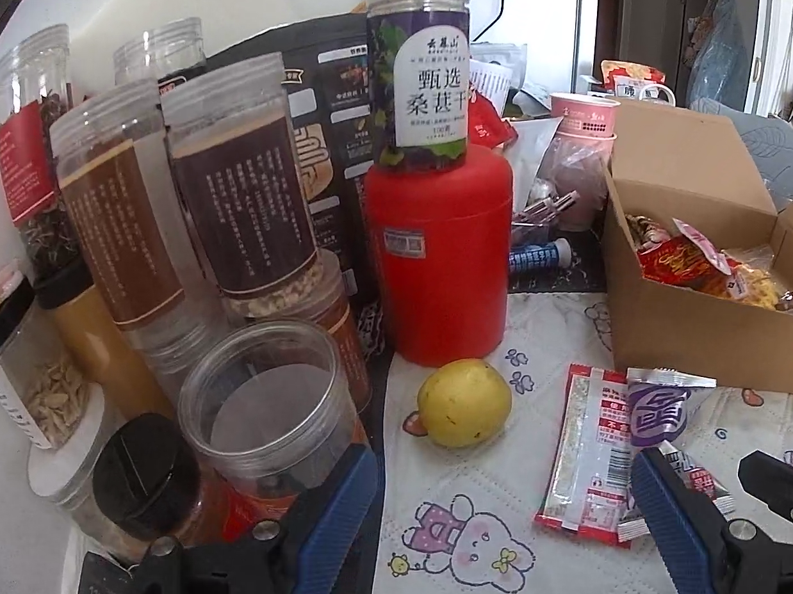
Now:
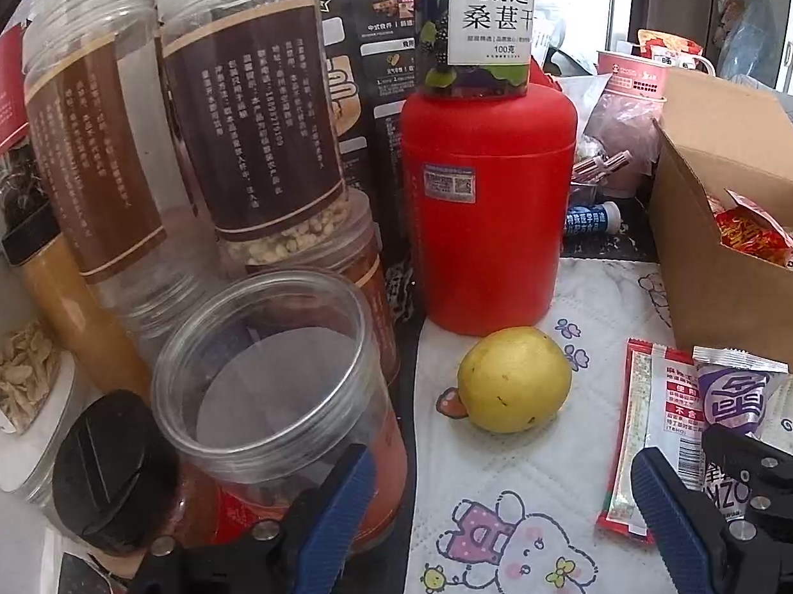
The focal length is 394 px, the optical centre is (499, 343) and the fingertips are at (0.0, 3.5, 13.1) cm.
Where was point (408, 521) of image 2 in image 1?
[378, 519]
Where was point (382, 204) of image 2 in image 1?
[356, 253]
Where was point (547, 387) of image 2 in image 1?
[487, 408]
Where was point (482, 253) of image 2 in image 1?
[435, 299]
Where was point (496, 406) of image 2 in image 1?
[447, 424]
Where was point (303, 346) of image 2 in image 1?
[291, 378]
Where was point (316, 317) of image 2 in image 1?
[300, 356]
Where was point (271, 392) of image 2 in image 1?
[266, 413]
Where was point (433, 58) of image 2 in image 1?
[384, 140]
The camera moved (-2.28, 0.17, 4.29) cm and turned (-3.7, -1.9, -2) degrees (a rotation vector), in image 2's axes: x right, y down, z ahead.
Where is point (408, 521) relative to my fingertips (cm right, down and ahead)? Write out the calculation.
Same point in image 1: (378, 519)
Lens distortion: too large to triangulate
Depth ≈ 16.2 cm
Right of the camera ≈ -4.1 cm
Down from the camera ≈ 8.1 cm
From the fingertips = (right, down, depth) - fingertips = (-4.1, 8.1, 16.2) - (0.0, 3.5, 13.1) = (-4.1, 4.6, 3.1) cm
Between the fingers? no
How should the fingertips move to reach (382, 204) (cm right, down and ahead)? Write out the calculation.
Same point in image 1: (356, 253)
Lens distortion: too large to triangulate
Depth ≈ 27.3 cm
Right of the camera ≈ -8.8 cm
Down from the camera ≈ -10.4 cm
From the fingertips = (right, down, depth) - fingertips = (-8.8, -10.4, 27.3) - (0.0, 3.5, 13.1) = (-8.8, -13.9, 14.2) cm
Between the fingers? no
